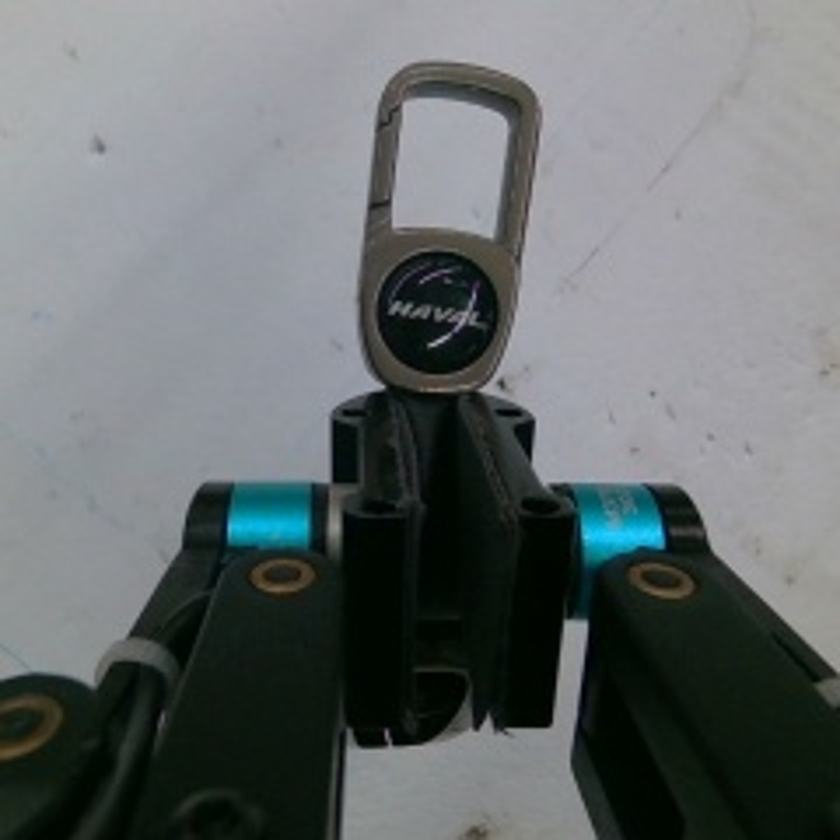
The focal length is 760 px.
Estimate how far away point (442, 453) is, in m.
0.111
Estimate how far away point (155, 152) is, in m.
0.255
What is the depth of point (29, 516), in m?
0.245
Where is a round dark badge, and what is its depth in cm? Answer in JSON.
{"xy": [435, 306], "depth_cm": 11.6}
